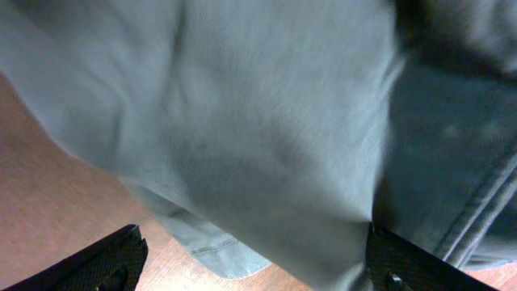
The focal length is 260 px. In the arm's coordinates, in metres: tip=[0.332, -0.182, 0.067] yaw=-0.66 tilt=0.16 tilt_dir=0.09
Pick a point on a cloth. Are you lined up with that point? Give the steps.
Cloth: pixel (216, 98)
Spot straight below the gripper: (245, 179)
Offset right in the picture ≈ -0.015 m
Offset up in the picture ≈ 0.042 m
Picture right, in the arm's axes = (cos(yaw), sin(yaw)) = (cos(-0.66), sin(-0.66)) = (0.790, -0.613)
Picture up, in the arm's axes = (-sin(yaw), cos(yaw)) = (0.613, 0.790)
Move = offset right × picture right + offset up × picture up = -0.015 × (0.790, -0.613) + 0.042 × (0.613, 0.790) = (0.014, 0.042) m
Goal = tip + move = (0.332, -0.182) + (0.014, 0.042) = (0.346, -0.140) m
Length of the move = √(0.014² + 0.042²) = 0.044 m
Lined up (within 0.02 m)? 0.044 ≥ 0.02, so no
